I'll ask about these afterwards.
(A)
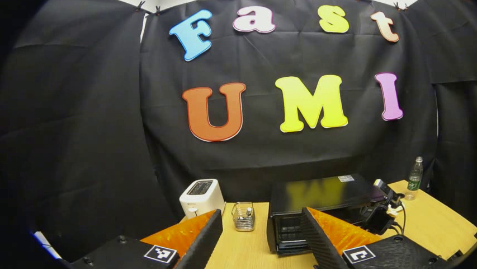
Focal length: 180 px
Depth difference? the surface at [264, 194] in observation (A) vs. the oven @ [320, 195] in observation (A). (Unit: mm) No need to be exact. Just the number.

365

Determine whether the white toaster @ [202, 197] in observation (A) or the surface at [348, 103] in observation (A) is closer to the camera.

white toaster @ [202, 197] in observation (A)

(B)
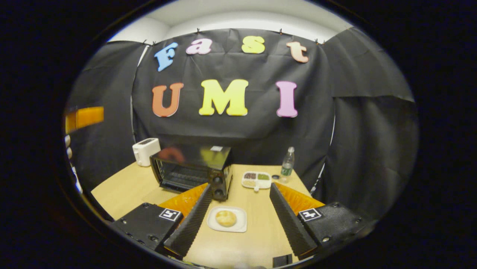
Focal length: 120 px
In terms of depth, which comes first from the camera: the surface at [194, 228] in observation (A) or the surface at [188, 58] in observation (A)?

surface at [194, 228] in observation (A)

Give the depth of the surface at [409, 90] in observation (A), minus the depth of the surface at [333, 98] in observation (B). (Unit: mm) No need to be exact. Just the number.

-144

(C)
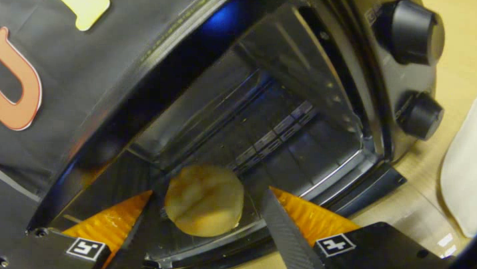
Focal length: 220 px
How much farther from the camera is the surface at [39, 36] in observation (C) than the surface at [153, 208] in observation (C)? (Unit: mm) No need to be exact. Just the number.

169

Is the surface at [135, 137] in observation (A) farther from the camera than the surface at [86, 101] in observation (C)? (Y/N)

Y

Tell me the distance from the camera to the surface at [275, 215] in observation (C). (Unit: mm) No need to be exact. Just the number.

130

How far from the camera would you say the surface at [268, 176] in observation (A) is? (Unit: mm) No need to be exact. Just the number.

751

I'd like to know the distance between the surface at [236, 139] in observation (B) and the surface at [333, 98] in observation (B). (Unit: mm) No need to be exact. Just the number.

938

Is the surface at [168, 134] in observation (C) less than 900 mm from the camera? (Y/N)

Y

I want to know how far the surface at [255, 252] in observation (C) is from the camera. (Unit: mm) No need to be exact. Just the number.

183

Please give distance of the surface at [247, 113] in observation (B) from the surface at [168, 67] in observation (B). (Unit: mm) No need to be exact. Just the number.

835

